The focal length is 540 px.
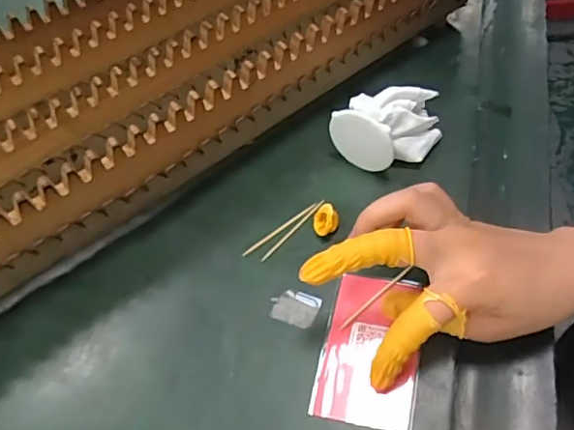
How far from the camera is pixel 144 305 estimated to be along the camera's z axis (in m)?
0.367

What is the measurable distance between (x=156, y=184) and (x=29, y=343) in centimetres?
11.9

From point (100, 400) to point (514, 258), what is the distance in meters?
0.248

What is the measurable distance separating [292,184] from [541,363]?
0.672ft

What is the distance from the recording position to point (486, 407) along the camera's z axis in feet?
1.034

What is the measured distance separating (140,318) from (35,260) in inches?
2.81

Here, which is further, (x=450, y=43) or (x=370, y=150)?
(x=450, y=43)

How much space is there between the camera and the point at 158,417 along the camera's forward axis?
32.7 centimetres

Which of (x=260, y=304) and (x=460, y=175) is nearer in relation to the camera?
(x=260, y=304)

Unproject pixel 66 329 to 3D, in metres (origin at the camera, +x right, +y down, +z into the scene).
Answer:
(-0.132, 0.067, 0.366)

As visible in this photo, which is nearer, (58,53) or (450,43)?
(58,53)

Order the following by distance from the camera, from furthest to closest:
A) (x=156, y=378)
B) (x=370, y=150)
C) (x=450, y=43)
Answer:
(x=450, y=43) > (x=370, y=150) > (x=156, y=378)

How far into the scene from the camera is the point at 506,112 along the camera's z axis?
430 mm

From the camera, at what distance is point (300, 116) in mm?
416

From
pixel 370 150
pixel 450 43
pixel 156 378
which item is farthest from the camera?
pixel 450 43

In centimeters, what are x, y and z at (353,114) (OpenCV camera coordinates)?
(4.8, -7.1, 36.5)

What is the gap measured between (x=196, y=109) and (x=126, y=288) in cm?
12.5

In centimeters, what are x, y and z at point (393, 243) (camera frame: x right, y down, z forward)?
(6.0, 1.5, 29.1)

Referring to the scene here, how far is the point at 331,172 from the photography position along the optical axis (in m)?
0.406

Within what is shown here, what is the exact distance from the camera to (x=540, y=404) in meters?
0.309

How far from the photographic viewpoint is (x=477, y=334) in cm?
30.5

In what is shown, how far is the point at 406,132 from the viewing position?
388mm

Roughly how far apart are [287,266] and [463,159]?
0.159m
